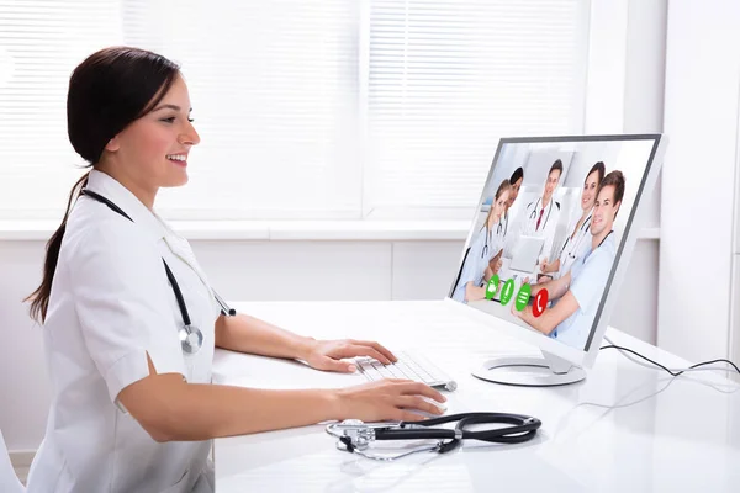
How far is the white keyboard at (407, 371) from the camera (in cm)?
144.5
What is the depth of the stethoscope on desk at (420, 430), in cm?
108.6
